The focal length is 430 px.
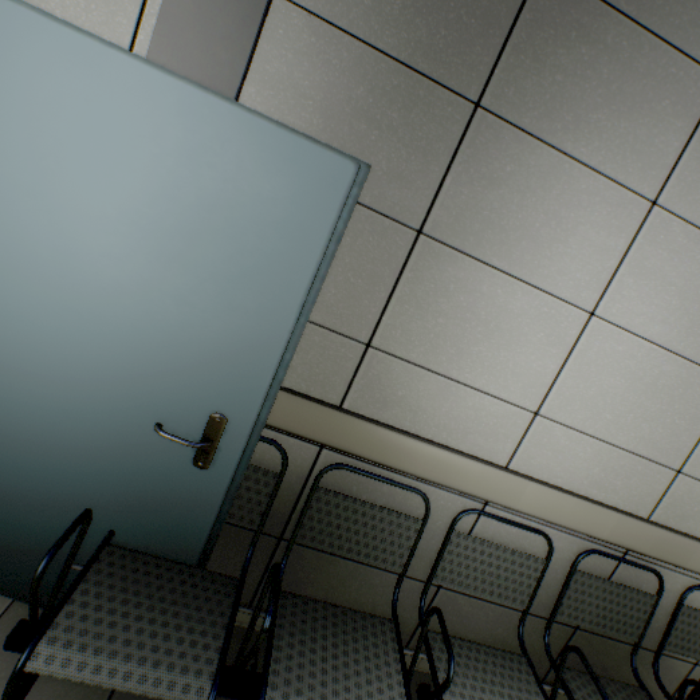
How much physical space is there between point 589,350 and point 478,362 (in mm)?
491

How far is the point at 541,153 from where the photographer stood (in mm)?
1550

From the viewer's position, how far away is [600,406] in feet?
6.10

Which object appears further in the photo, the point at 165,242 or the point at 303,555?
the point at 303,555

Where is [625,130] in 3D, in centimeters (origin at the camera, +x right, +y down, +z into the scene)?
(104, -83, 154)

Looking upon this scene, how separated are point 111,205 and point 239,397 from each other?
741 mm

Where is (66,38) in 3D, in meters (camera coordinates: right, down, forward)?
(-0.83, -0.92, 1.29)

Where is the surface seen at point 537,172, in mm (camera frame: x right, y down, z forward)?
(714, -676, 1569)

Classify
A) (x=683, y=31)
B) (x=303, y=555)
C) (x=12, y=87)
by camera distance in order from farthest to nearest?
(x=303, y=555) > (x=683, y=31) > (x=12, y=87)

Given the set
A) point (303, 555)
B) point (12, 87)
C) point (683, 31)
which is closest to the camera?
point (12, 87)

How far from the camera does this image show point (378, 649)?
1.67 meters

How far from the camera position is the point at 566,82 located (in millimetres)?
1484

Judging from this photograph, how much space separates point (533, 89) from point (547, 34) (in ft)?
0.59

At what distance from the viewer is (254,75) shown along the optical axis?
4.76ft

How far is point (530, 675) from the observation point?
1.83 meters

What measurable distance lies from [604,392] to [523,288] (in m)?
0.62

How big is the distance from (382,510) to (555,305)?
1138mm

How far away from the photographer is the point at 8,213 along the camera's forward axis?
56.0 inches

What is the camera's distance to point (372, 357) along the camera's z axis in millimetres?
1751

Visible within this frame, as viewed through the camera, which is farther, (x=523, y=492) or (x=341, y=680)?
(x=523, y=492)

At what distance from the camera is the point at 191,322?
1.49 m

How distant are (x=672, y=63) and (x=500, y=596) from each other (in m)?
2.31

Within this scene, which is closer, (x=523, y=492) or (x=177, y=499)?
(x=177, y=499)
